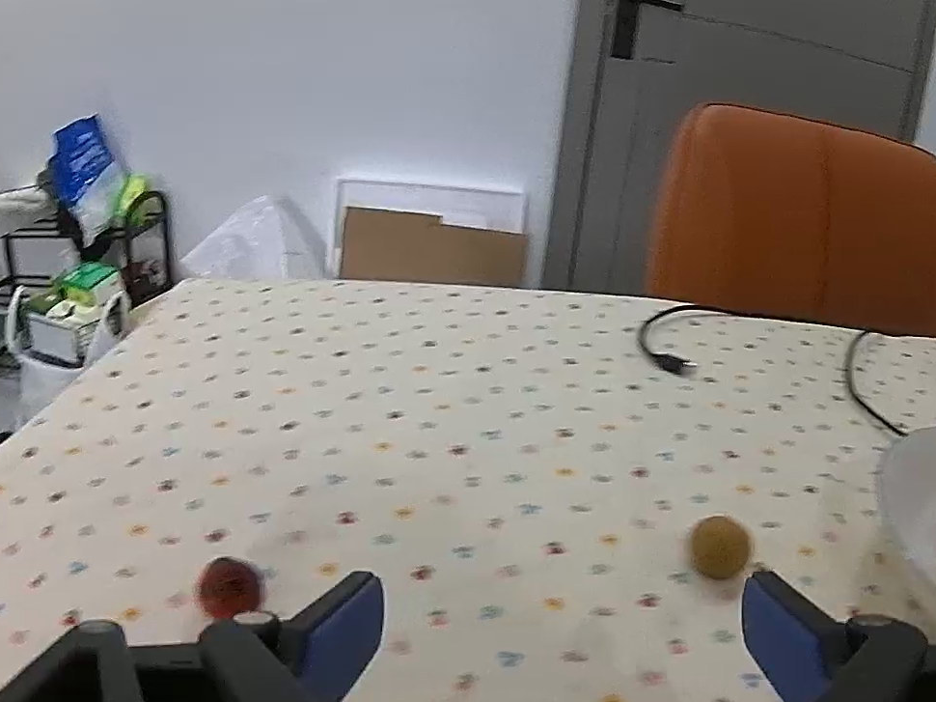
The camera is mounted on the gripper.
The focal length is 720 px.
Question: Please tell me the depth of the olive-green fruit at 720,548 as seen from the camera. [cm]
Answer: 28.5 centimetres.

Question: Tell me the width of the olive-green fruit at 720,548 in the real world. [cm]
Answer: 2.7 centimetres.

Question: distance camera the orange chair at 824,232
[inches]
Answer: 28.4 inches.

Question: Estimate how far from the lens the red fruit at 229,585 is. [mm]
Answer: 225 millimetres.

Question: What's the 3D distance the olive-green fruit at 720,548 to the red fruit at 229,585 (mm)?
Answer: 189 millimetres.

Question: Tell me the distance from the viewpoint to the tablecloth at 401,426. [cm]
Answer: 36.0 centimetres.

